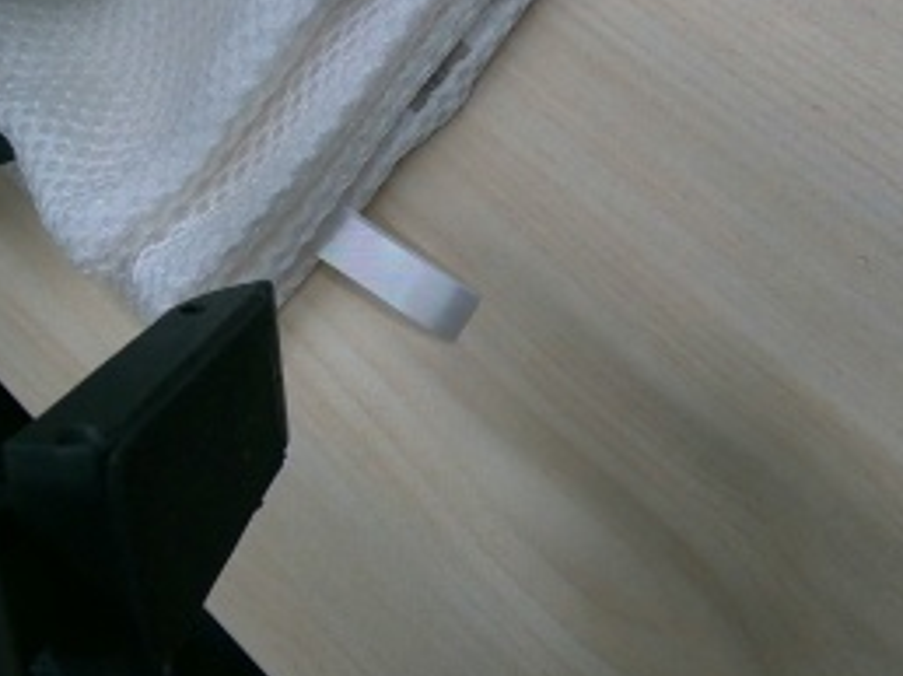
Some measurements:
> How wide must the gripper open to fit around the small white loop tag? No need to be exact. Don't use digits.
one centimetre
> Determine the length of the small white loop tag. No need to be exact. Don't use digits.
three centimetres
